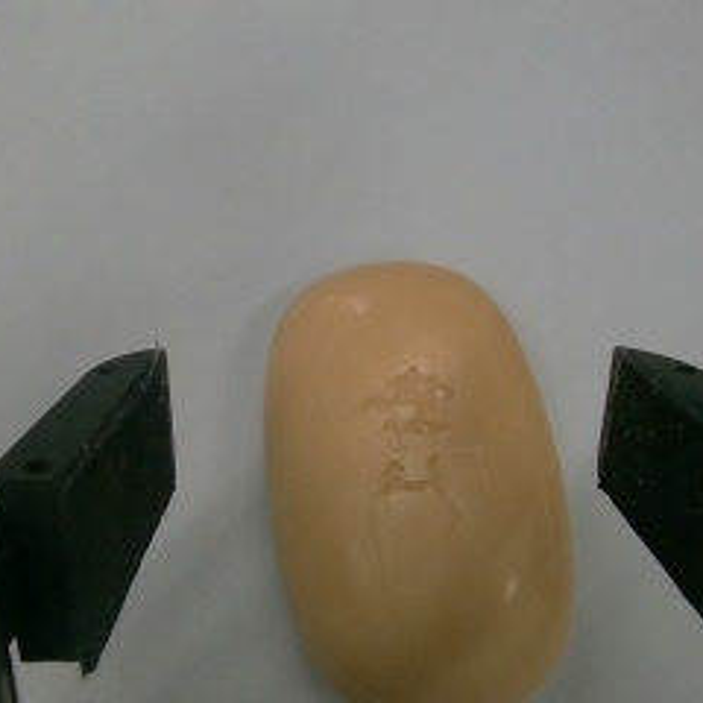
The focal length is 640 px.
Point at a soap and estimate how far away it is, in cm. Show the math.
Position in the image: (423, 540)
Endpoints: (274, 503), (558, 467)
Apparent size = sqrt((558 - 274)**2 + (503 - 467)**2) = 286 px
True size ~ 5.5 cm
Depth = focal length * true size / apparent size = 640 * 5.5 / 286 = 12.3 cm
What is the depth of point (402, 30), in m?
0.20
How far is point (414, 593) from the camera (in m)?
0.11
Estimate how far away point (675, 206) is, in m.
0.17
